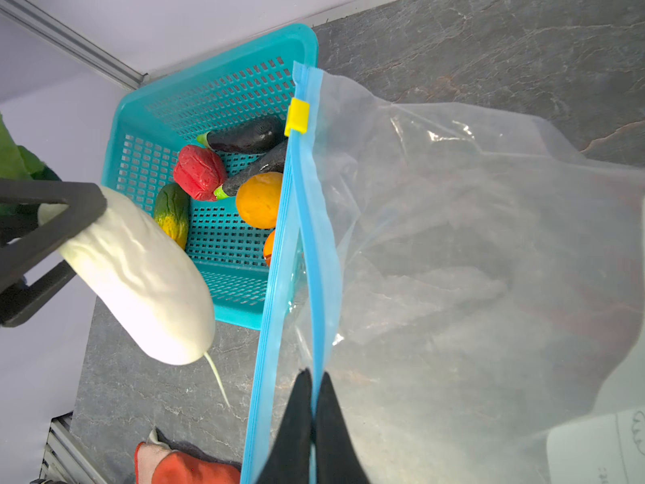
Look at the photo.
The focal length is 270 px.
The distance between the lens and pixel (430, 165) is 28.1 cm.
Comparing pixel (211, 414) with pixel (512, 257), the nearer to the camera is pixel (512, 257).
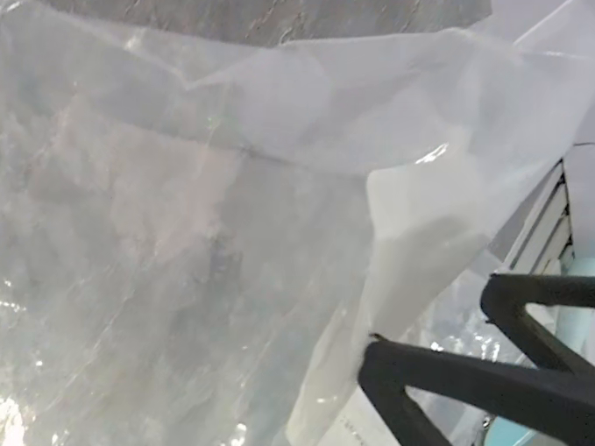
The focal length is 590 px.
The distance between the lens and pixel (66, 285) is 18.9 cm.
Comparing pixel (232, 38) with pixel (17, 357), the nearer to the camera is pixel (17, 357).
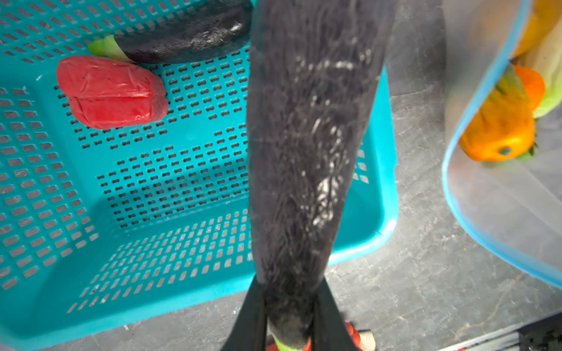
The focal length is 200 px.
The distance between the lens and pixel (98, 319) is 16.1 cm.
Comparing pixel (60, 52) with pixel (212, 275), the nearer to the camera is pixel (212, 275).
